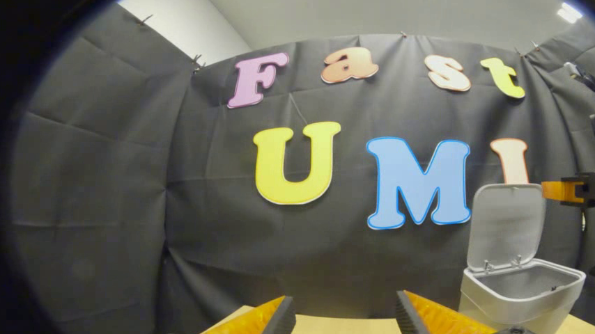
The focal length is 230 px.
Report the depth value at the spot at <365, 235>. Report lengths in centimeters. A rough figure will do. -> 62 centimetres
Report the depth value at the spot at <485, 180>. Report lengths in centimeters. A rough figure will do. -> 51 centimetres
Report the depth value at the spot at <326, 112>. Report lengths in centimeters. A rough figure will do. -> 76 centimetres
Report the depth value at the spot at <168, 122>. Report lengths in centimeters. A rough figure will do. -> 96 centimetres
Report the depth value at the spot at <377, 240>. Report lengths in centimeters. A rough figure will do. -> 60 centimetres
Report the depth value at the spot at <398, 186>. Report lengths in centimeters. A rough figure will do. -> 61 centimetres
Compute the depth of the spot at <465, 98> in camera coordinates. Report lengths in centimeters. A rough figure will do. -> 59 centimetres
